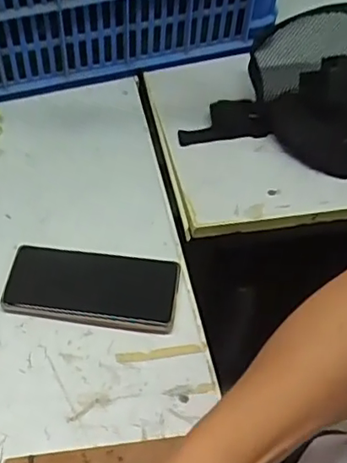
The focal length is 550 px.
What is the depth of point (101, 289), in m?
0.52
